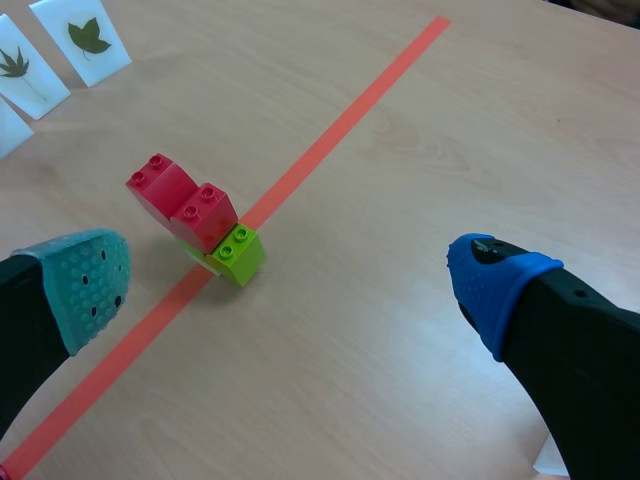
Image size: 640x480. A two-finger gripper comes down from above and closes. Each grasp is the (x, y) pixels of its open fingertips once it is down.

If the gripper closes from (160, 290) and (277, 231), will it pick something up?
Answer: No

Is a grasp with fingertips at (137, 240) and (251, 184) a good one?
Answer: Yes

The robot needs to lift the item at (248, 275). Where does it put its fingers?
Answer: [[166, 241], [219, 183]]

